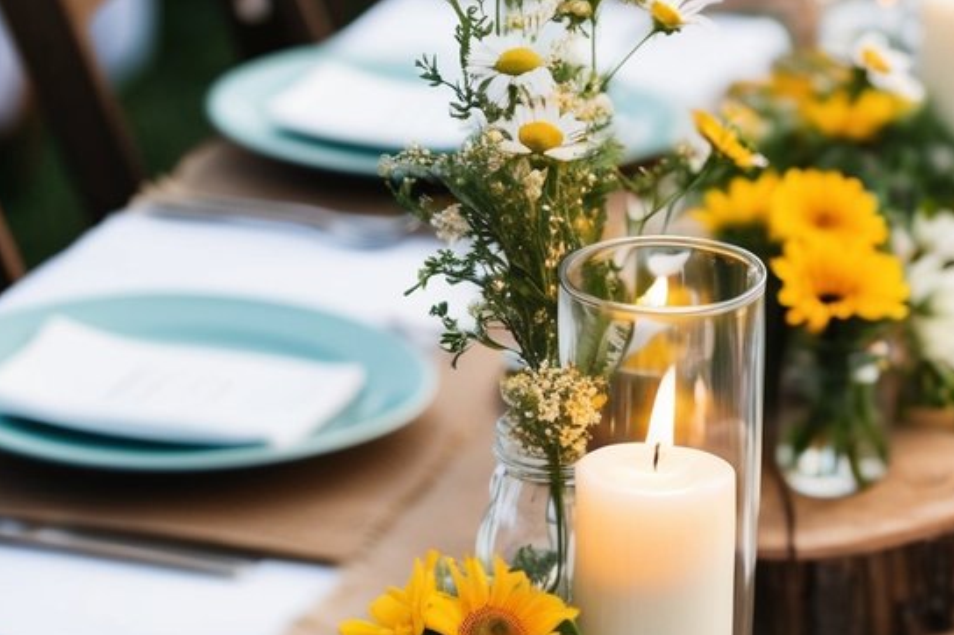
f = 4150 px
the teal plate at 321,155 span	0.27 m
